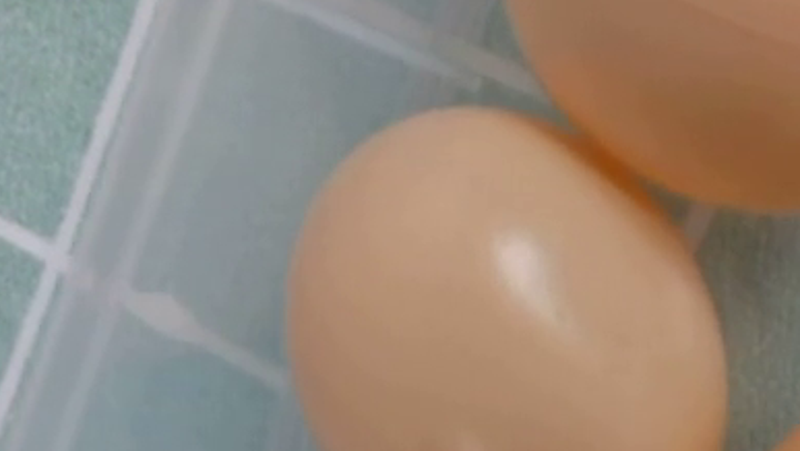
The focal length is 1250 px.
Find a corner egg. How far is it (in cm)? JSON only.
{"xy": [499, 338], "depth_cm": 12.0}
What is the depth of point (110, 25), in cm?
17.4
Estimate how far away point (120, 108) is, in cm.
17.5
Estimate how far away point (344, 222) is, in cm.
13.1
